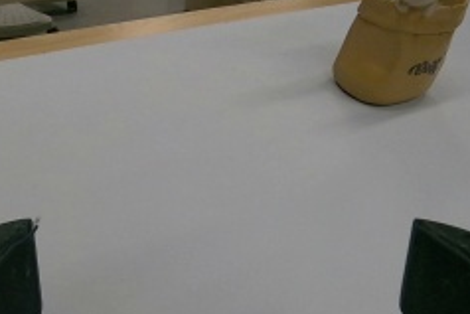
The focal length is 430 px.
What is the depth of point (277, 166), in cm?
29.2
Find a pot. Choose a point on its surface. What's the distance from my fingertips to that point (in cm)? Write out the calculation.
Where the fingertips would meet: pixel (212, 243), depth ≈ 11.4 cm
Pot: pixel (401, 44), depth ≈ 31.6 cm
Ahead = object depth − fingertip depth = 31.6 − 11.4 = 20.2 cm
Right of the fingertips ≈ 15.8 cm
Down from the fingertips ≈ -13.4 cm
Total distance = √(ahead² + right² + down²) = √(20.2² + 15.8² + (-13.4)²) = 28.9 cm
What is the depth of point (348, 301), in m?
0.215
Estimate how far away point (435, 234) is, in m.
0.084
